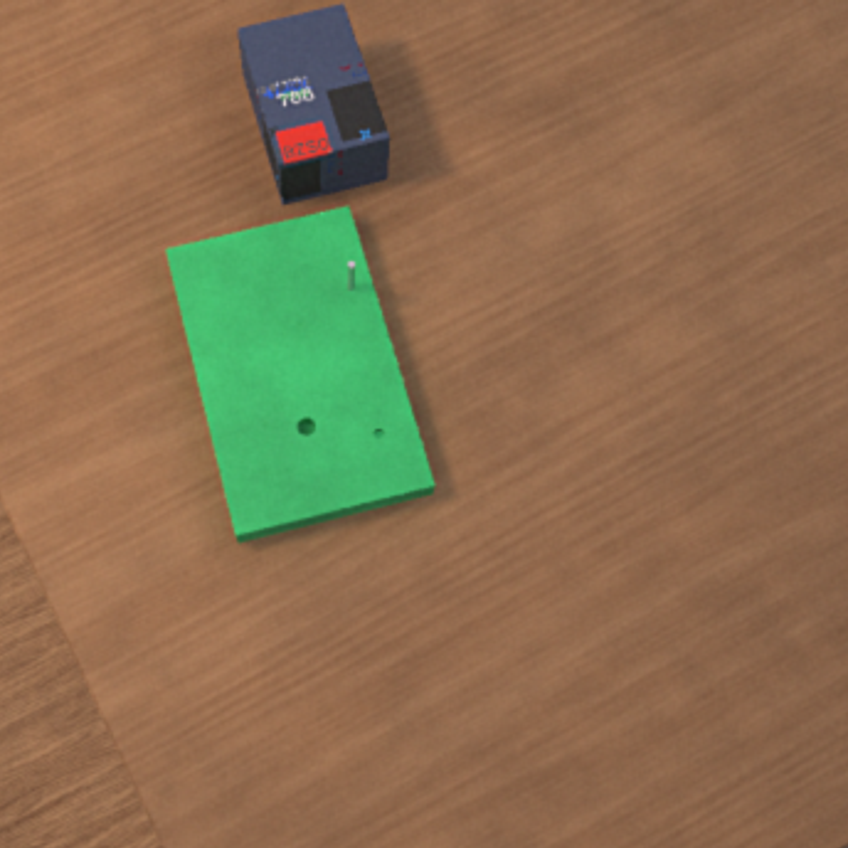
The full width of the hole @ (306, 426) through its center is 12 millimetres.
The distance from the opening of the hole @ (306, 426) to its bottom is 8 millimetres.
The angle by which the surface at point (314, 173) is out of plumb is 0 deg.
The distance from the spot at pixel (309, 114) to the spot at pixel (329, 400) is 189 millimetres.
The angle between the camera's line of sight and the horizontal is 68 deg.
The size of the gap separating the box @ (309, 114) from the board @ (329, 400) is 21 millimetres.
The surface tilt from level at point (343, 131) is 0 deg.
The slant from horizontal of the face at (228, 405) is 0 deg.
